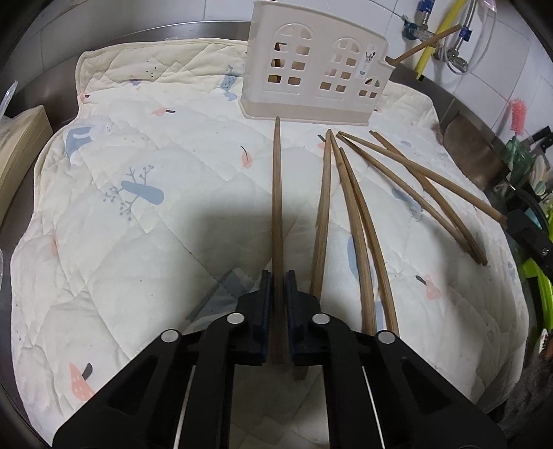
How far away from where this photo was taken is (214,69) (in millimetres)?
241

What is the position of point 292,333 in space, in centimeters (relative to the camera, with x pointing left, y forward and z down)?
(-0.5, 7.3, 4.1)

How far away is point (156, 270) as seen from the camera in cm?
11.4

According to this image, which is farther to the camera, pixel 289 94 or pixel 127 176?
pixel 289 94

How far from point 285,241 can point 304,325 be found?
0.07m

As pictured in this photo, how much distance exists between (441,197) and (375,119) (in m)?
0.18

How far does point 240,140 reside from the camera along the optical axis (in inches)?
7.80

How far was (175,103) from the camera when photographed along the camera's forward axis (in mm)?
224

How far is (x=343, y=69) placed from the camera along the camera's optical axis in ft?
0.62

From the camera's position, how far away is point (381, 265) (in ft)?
0.46

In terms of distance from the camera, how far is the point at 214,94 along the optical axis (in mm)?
249

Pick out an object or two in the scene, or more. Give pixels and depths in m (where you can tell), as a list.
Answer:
- tissue box (21, 149)
- cream plastic utensil holder (311, 107): 0.229 m
- quilted mat (138, 259): 0.114 m

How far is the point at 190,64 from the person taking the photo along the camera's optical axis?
0.22m

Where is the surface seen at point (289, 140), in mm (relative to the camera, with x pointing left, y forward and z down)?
(-12, 212, -87)

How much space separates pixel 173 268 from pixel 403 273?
16.7 centimetres

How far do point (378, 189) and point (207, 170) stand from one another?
0.532ft

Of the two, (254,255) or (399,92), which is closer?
(254,255)

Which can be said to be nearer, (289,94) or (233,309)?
(233,309)
